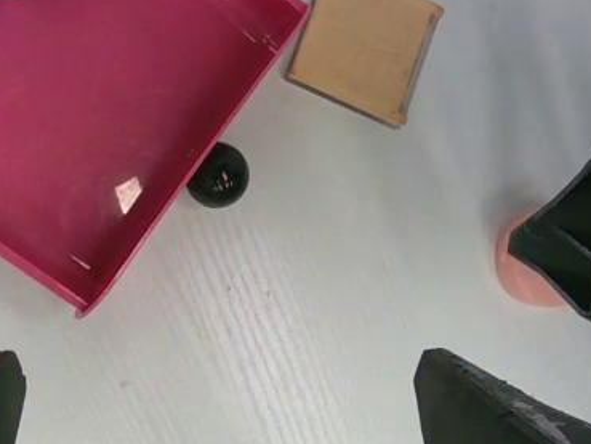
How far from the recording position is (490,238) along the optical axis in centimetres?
39.6

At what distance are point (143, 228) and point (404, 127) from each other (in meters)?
0.16

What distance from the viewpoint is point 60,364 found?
0.31 m

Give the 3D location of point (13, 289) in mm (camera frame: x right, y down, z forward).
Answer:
(-131, 31, 309)

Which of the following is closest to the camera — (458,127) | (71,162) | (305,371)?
(71,162)

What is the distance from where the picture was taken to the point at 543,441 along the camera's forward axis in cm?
9.4

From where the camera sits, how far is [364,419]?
366 mm

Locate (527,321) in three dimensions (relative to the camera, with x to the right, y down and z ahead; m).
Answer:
(0.130, 0.057, 0.402)

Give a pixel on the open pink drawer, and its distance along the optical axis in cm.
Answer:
[66,84], 31.4 cm

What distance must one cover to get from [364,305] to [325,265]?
31 mm

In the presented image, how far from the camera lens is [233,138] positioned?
13.68 inches

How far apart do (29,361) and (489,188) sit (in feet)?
0.85

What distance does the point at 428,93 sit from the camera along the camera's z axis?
15.18 inches

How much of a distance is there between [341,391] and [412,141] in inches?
5.43

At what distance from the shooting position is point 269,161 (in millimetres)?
354

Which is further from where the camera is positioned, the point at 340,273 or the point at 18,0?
the point at 340,273

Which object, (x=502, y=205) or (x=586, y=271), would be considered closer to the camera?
(x=586, y=271)

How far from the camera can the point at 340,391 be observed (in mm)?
362

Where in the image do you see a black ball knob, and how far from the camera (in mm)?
(220, 177), 312 mm
